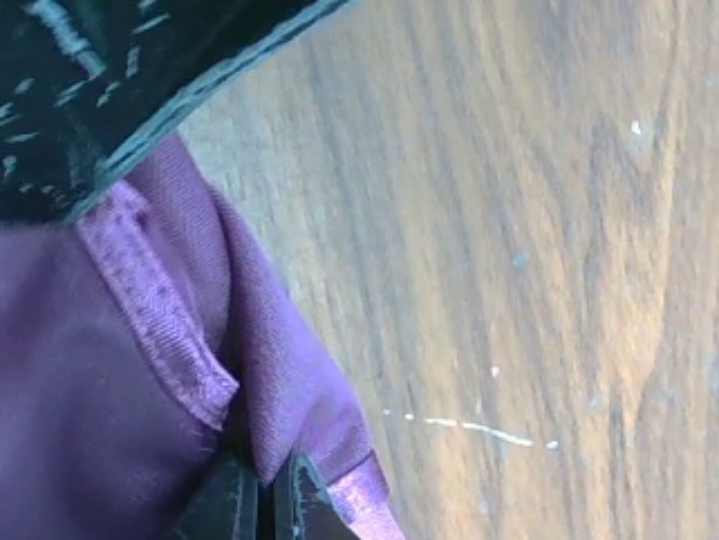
depth at point column 617, row 124 = 7 in
viewer distance to point column 296, row 330 = 6 in
point column 14, row 467 range from camera = 5 in
point column 440, row 525 depth estimate = 7 in
direct distance point column 440, row 525–point column 617, row 124 = 3 in
depth of point column 426, row 243 = 6 in
sensor-to-point column 538, row 137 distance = 7 in
